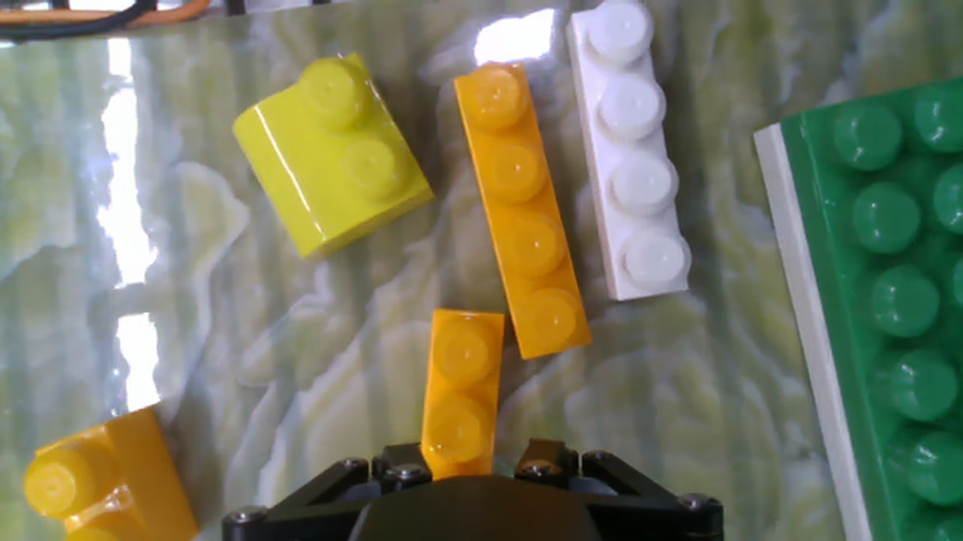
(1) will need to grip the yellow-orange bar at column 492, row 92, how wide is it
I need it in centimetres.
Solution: 3.0
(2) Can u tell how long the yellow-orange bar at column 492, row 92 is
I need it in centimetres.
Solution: 12.2
